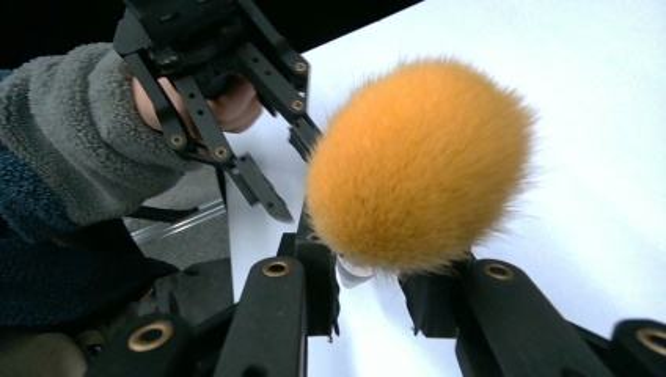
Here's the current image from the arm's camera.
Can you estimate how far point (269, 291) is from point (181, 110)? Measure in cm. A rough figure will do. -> Roughly 17 cm
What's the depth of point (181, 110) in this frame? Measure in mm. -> Roughly 200 mm
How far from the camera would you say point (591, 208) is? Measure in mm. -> Roughly 218 mm
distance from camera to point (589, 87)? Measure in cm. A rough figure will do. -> Roughly 28 cm
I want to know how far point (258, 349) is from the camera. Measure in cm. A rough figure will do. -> Roughly 5 cm
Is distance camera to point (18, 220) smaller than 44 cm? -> Yes
